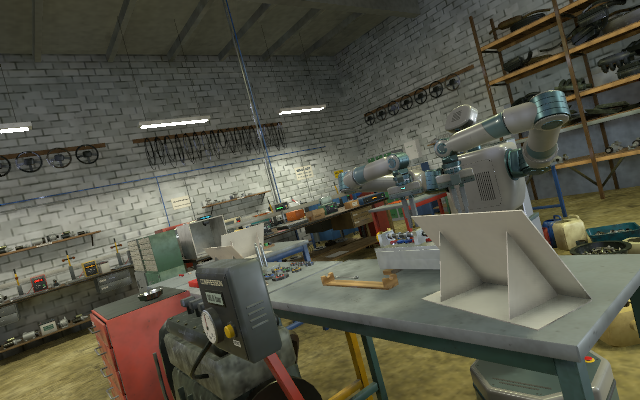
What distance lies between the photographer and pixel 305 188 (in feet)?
33.141

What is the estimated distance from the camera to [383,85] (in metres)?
10.158

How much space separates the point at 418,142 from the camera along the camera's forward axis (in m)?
9.676

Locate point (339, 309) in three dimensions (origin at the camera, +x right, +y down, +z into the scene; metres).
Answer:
(0.069, 0.385, 1.364)

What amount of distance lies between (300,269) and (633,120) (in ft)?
22.517

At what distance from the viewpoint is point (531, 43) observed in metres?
7.261

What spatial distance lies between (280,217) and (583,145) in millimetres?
6091

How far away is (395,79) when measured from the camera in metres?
9.822

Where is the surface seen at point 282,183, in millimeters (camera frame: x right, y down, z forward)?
(-939, -413, 9707)

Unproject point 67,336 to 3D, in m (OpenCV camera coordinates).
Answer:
(-4.298, 2.323, 6.601)

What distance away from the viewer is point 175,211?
8.071 meters

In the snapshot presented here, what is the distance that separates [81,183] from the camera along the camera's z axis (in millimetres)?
7143

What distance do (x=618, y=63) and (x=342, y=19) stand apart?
217.55 inches

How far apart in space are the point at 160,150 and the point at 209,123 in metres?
1.294

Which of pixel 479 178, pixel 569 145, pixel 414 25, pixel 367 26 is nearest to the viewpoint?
pixel 479 178

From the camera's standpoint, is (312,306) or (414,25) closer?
(312,306)

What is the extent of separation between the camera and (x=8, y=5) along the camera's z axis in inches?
218.45

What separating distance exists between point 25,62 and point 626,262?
8.809 metres

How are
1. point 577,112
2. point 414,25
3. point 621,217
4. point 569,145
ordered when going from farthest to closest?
point 414,25 → point 569,145 → point 577,112 → point 621,217

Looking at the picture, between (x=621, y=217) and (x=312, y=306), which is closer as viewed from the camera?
(x=312, y=306)

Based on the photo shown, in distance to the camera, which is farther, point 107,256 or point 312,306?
point 107,256

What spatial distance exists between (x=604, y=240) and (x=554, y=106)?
11.108 feet

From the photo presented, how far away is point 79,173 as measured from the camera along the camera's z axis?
23.444 feet
